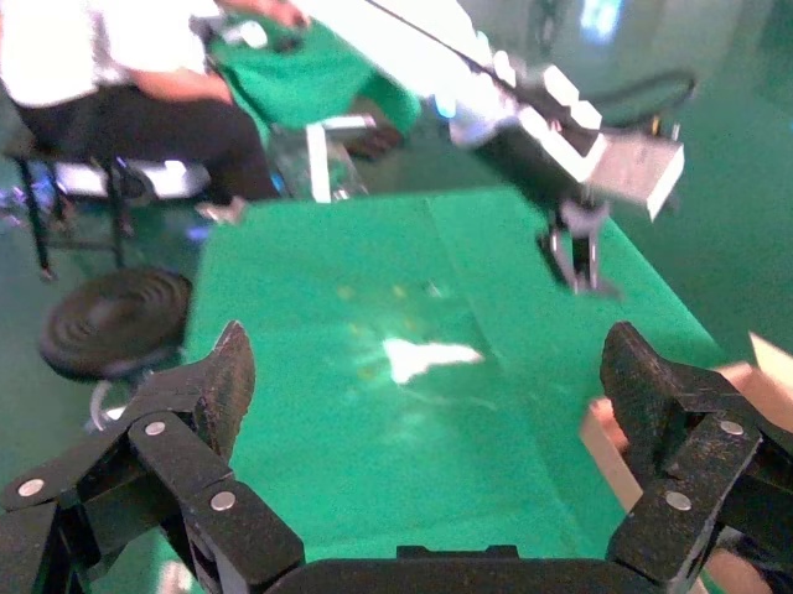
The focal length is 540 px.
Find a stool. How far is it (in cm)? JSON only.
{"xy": [114, 327], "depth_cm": 108.3}
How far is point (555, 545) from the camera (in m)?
0.441
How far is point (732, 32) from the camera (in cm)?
346.7
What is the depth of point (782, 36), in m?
3.402
